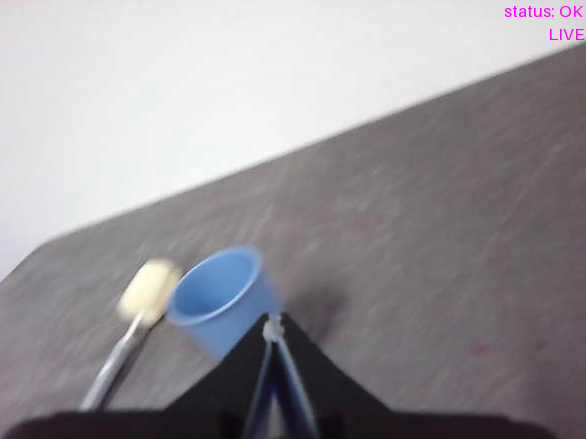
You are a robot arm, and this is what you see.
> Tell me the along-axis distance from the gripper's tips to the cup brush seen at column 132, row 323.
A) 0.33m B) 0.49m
A)
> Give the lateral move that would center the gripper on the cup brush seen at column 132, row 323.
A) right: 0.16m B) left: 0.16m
B)
